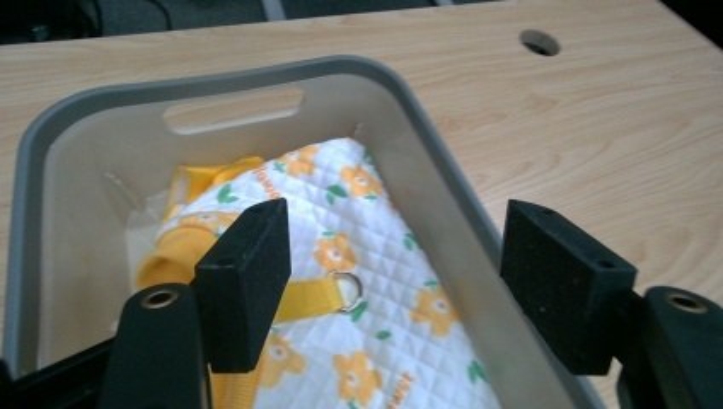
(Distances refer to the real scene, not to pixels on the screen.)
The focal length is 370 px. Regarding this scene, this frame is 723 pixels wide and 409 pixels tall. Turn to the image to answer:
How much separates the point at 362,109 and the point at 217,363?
8.11 inches

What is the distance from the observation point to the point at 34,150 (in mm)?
167

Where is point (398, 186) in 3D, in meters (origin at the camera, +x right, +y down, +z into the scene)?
(0.025, -0.012, 0.250)

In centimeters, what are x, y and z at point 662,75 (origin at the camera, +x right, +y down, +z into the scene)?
(34.8, -15.0, 42.5)

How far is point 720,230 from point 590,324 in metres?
0.358

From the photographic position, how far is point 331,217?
23.0 cm

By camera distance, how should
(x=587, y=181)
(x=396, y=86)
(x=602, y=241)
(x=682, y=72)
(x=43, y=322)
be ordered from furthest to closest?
(x=682, y=72)
(x=587, y=181)
(x=602, y=241)
(x=396, y=86)
(x=43, y=322)

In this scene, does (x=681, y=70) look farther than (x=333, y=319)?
Yes

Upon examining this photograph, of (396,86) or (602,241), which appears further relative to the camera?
(602,241)

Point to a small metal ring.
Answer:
(347,287)

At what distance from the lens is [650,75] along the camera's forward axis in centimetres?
42.1

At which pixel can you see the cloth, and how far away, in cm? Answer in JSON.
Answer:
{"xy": [375, 256], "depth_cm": 22.0}

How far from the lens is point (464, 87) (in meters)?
0.365

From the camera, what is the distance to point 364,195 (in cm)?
22.7

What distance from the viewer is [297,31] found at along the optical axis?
0.375 meters

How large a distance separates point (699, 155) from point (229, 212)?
1.434 feet

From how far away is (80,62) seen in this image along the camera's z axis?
1.029 feet

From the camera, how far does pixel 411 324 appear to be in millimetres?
202

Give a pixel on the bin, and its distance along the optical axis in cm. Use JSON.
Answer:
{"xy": [427, 162], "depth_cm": 21.2}

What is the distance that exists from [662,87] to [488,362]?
1.340ft
